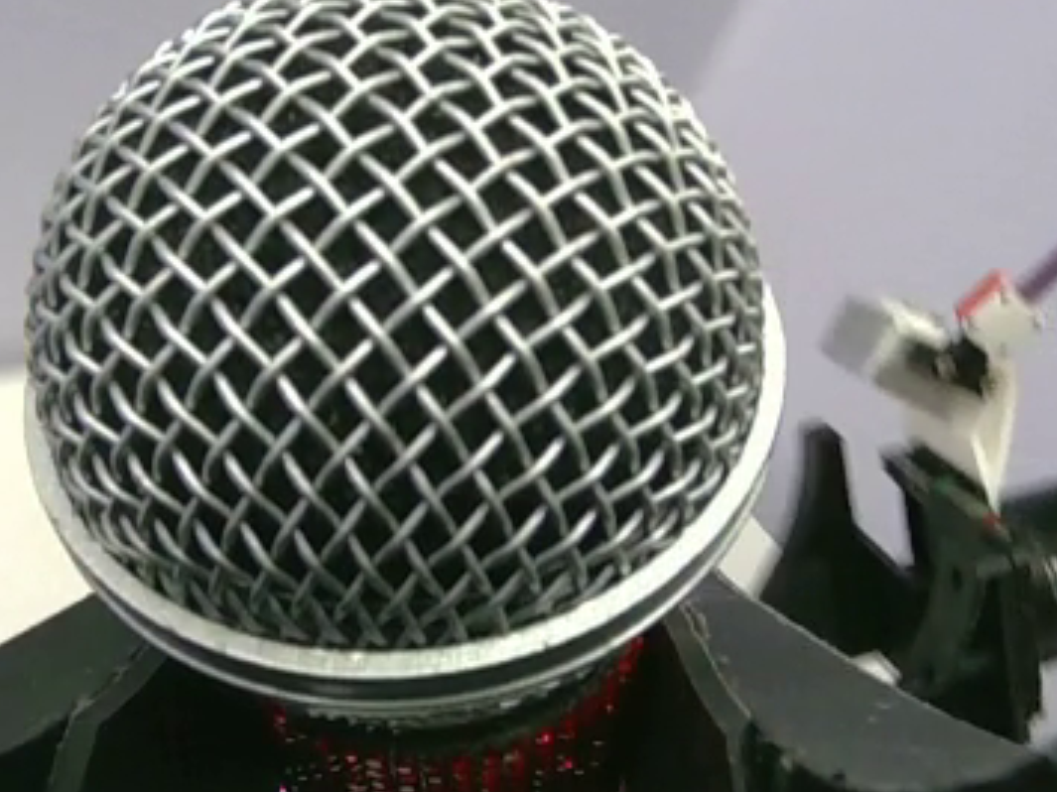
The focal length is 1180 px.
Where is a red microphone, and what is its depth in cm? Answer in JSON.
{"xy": [412, 346], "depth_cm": 7.8}
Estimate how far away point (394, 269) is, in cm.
7.8
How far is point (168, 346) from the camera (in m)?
0.081
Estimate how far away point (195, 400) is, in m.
0.080
